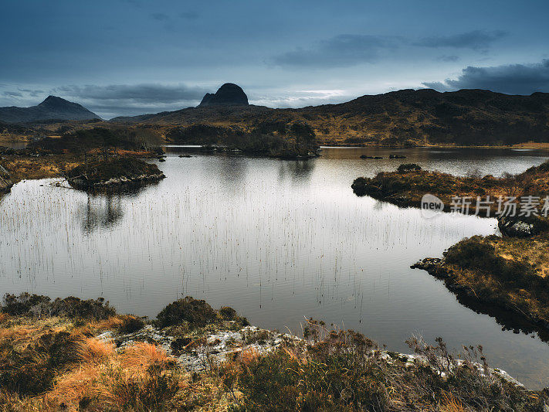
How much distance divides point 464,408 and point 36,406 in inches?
387

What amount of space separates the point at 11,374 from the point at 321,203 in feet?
109

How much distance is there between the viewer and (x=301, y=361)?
8948mm

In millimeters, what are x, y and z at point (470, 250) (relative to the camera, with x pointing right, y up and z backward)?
(12574, -2820, -19427)

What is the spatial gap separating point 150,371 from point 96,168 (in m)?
55.8

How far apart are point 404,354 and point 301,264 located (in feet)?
31.2

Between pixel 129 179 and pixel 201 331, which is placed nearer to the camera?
pixel 201 331

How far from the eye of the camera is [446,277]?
1835cm

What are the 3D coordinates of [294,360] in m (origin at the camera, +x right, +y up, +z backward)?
(0.58, -4.36, -8.72)

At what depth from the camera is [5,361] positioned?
940cm

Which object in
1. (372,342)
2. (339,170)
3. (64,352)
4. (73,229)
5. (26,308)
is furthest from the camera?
(339,170)

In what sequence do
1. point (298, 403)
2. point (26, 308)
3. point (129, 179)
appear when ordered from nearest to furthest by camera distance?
point (298, 403)
point (26, 308)
point (129, 179)

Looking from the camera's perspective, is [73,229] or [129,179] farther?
[129,179]

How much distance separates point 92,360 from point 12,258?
1594 cm

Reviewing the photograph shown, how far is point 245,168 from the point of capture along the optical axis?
7537cm

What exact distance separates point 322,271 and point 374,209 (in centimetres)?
2004

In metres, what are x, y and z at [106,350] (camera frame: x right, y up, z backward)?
(-5.37, -4.62, -10.06)

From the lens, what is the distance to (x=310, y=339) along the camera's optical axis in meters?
12.0

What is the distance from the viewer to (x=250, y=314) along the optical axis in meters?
14.5

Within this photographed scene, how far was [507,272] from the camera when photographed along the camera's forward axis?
55.2 ft

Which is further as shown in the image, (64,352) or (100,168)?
(100,168)

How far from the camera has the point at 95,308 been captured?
14.2 metres

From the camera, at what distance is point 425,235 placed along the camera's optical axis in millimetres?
26366
